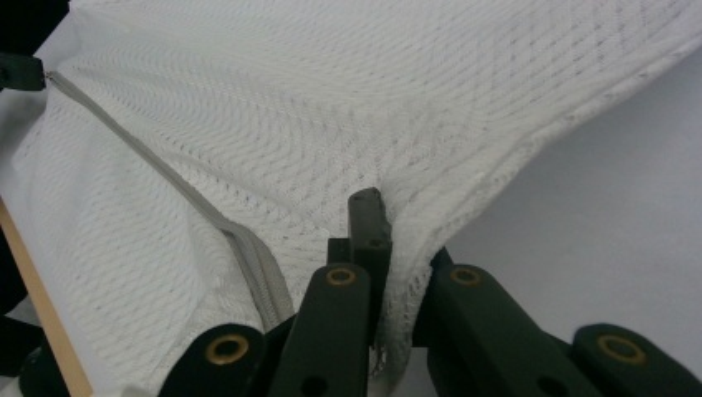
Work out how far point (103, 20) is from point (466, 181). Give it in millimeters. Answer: approx. 365 millimeters
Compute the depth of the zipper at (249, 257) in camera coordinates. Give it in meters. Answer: approx. 0.146 meters
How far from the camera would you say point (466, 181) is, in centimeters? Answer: approx. 9.3 centimeters
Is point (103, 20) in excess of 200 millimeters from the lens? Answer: yes
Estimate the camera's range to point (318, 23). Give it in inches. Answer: approx. 8.1 inches
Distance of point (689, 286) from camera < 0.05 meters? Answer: no
